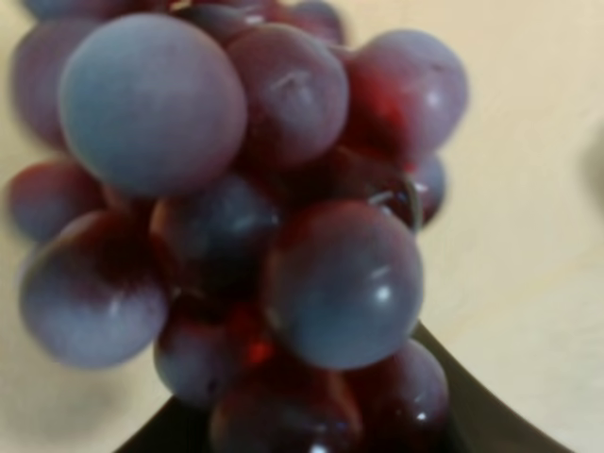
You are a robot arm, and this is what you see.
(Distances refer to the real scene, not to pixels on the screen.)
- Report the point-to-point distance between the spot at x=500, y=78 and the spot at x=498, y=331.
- About 104 mm.
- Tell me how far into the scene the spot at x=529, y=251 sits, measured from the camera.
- About 242 mm.
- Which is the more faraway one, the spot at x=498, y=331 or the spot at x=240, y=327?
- The spot at x=498, y=331.
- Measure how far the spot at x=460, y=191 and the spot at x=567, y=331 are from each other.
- About 77 mm.
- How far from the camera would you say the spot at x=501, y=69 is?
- About 236 mm.
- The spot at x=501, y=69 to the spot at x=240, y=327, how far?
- About 194 mm.
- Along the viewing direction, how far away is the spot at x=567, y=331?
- About 247 mm.
